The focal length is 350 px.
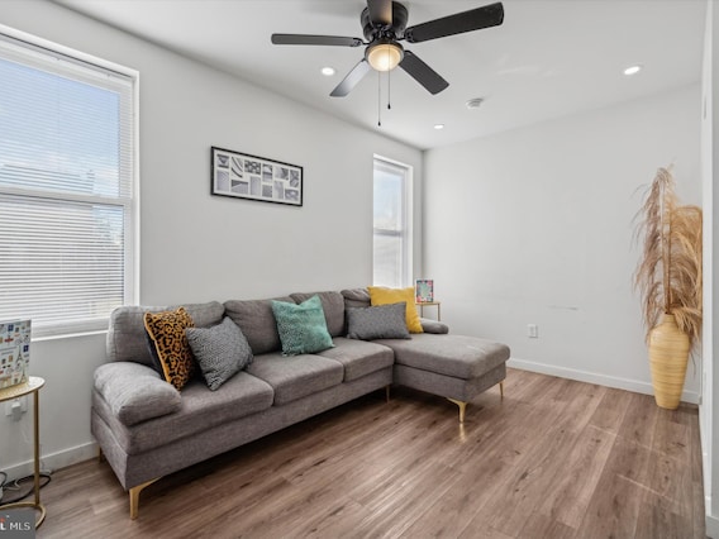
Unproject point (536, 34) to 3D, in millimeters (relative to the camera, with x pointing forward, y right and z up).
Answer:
(2370, 1172, 1563)

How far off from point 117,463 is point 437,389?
2.14 m

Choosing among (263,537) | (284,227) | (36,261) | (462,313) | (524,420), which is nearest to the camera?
(263,537)

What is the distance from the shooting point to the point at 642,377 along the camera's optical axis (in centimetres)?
335

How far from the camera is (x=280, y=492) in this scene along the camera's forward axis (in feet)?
6.16

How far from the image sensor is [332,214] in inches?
149

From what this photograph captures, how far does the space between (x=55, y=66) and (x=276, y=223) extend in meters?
1.77

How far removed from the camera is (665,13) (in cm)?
219

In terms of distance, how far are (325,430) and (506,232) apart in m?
3.03

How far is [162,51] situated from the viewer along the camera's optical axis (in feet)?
8.25

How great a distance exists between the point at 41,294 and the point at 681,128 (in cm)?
506

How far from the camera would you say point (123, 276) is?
94.2 inches

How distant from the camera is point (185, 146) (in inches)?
104

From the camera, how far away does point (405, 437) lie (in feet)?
8.26

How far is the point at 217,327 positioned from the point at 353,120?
2688 millimetres

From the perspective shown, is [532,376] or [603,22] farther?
[532,376]

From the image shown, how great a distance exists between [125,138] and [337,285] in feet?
7.40

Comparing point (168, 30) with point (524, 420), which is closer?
point (168, 30)

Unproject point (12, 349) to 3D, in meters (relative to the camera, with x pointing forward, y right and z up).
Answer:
(1.62, -1.63, -0.38)

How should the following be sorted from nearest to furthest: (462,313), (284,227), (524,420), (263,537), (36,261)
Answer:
(263,537)
(36,261)
(524,420)
(284,227)
(462,313)

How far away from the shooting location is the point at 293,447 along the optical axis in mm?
2349

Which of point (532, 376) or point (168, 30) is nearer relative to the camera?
point (168, 30)

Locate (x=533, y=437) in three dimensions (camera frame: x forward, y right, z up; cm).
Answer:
(252, 123, -119)
